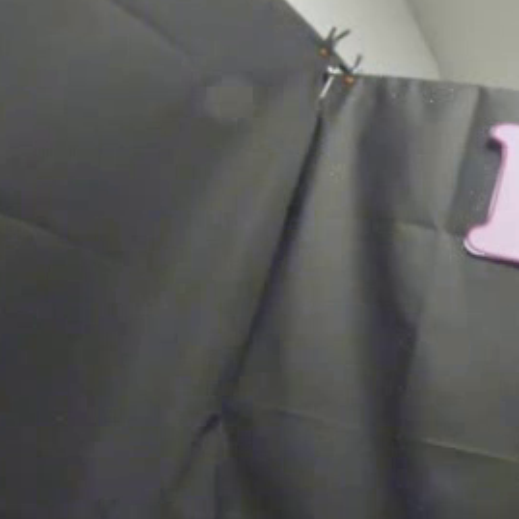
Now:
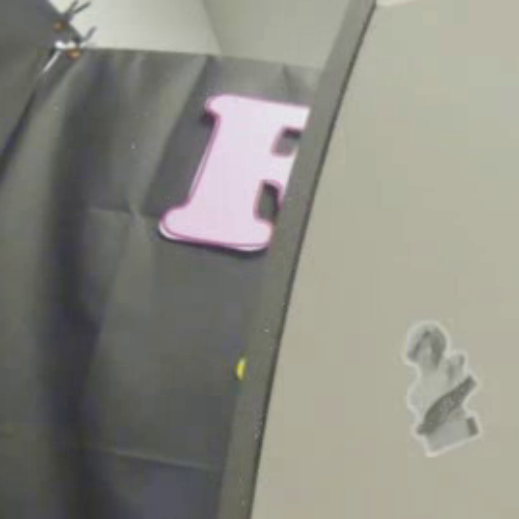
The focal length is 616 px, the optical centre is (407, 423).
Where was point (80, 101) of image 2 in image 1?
[367, 122]
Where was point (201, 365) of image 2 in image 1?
[508, 369]
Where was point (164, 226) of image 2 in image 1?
[468, 243]
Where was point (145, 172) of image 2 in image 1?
[444, 192]
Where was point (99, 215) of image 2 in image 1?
[406, 229]
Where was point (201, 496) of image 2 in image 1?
[510, 486]
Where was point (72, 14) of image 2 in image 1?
[335, 40]
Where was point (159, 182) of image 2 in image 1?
[458, 202]
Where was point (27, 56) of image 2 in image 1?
[306, 78]
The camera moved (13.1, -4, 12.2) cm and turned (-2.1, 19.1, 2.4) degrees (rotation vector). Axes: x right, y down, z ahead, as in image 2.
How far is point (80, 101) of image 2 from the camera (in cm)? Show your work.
Match in image 1: (367, 122)
Lens distortion: too large to triangulate
Depth ≈ 84.4 cm
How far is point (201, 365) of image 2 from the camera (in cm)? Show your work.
Match in image 1: (508, 369)
Lens distortion: too large to triangulate
Depth ≈ 84.6 cm
